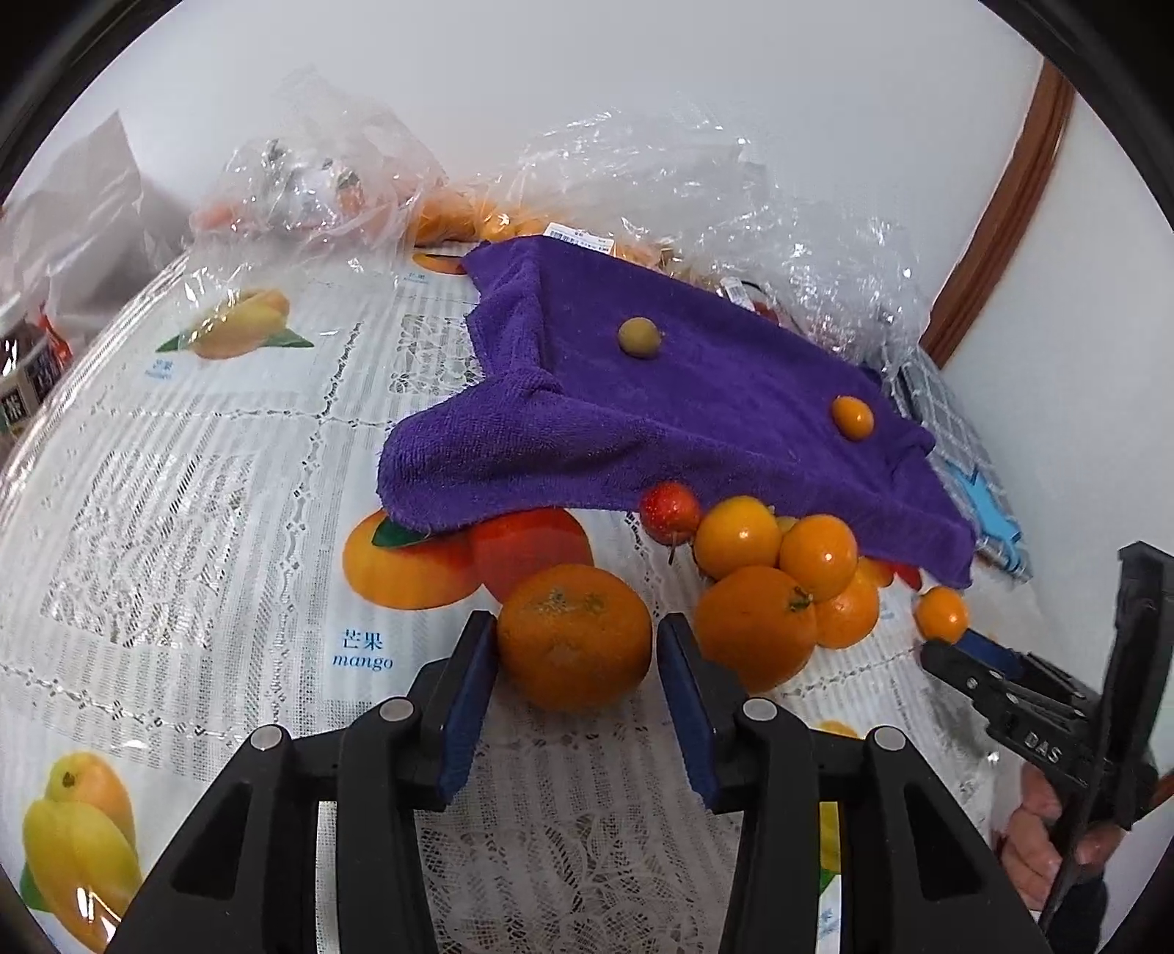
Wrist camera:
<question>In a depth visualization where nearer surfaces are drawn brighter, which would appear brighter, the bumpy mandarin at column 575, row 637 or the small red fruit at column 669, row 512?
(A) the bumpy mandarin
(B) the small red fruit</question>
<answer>A</answer>
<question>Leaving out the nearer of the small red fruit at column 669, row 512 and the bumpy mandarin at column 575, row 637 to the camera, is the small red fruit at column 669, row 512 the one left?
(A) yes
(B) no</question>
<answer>A</answer>
